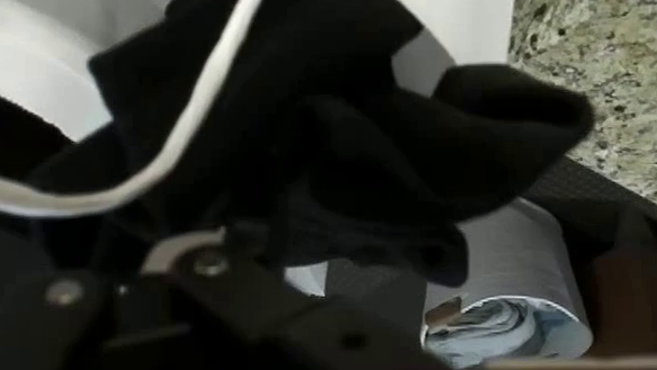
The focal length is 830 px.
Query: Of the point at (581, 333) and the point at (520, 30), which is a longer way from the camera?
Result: The point at (581, 333).
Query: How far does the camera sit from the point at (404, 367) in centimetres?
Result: 9.0 centimeters.
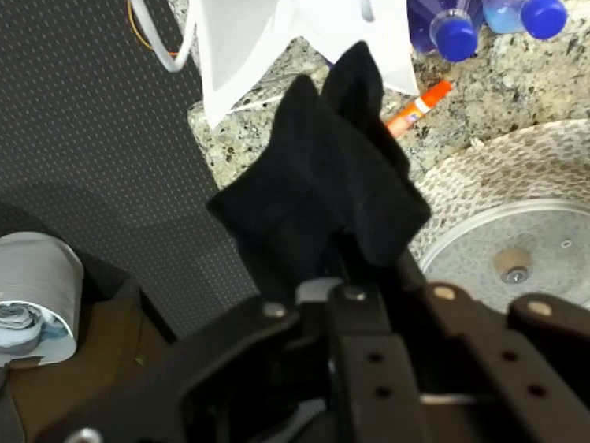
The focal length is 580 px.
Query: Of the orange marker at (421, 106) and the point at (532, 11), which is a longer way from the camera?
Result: The orange marker at (421, 106).
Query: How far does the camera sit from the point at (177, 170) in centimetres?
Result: 183.6 centimeters.
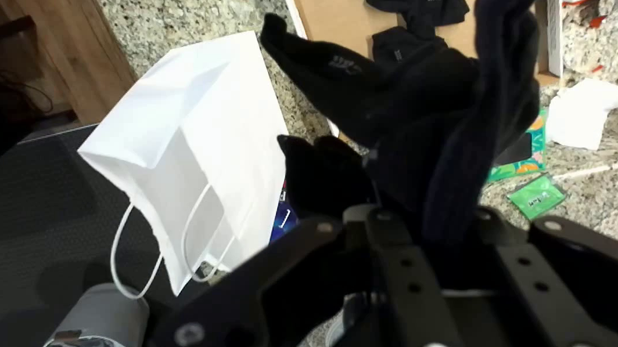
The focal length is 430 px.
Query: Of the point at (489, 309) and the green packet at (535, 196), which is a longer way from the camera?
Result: The green packet at (535, 196).
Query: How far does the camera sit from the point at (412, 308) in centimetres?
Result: 8.2 centimeters.
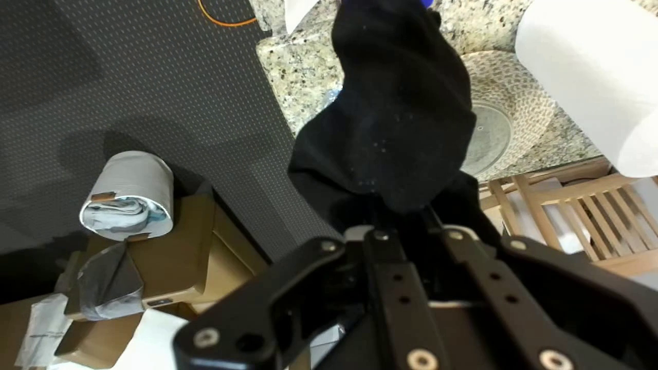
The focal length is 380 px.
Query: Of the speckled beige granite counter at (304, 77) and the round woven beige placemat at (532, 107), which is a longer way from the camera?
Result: The round woven beige placemat.
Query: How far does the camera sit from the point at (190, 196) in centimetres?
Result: 220.1 centimeters.
